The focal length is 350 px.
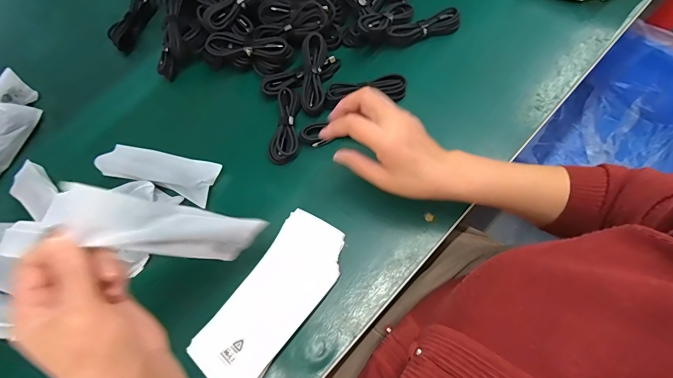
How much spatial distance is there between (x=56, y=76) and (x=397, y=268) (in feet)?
2.085

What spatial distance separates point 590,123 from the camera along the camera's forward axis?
1228mm

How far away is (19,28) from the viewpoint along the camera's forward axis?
666 mm

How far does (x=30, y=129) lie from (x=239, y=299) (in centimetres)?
42.9

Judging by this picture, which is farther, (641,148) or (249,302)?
(641,148)

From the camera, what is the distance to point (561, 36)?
22.63 inches

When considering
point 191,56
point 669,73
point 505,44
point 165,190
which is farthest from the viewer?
point 669,73

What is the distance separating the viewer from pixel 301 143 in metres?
0.474

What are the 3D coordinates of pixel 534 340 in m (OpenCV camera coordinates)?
(0.120, 0.092, 0.210)

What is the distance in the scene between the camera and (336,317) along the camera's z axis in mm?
387

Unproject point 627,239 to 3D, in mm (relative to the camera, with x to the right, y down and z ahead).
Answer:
(185, 32, 222)

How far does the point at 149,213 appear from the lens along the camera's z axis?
27.9cm

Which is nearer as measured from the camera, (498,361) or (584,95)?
(498,361)

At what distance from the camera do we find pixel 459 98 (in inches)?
30.76

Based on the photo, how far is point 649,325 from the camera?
17.4 cm

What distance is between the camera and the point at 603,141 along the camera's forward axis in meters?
1.195

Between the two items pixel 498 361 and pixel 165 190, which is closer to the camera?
pixel 498 361

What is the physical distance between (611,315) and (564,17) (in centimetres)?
53.5

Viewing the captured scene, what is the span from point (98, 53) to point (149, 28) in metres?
0.109

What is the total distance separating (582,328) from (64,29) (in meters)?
0.902

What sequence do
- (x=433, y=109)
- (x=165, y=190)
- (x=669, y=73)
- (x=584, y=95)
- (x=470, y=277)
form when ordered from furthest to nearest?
1. (x=584, y=95)
2. (x=669, y=73)
3. (x=433, y=109)
4. (x=165, y=190)
5. (x=470, y=277)

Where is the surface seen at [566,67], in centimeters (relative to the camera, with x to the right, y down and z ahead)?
(31.4, -16.6, 47.4)

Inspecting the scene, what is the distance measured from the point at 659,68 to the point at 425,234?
1.270 meters
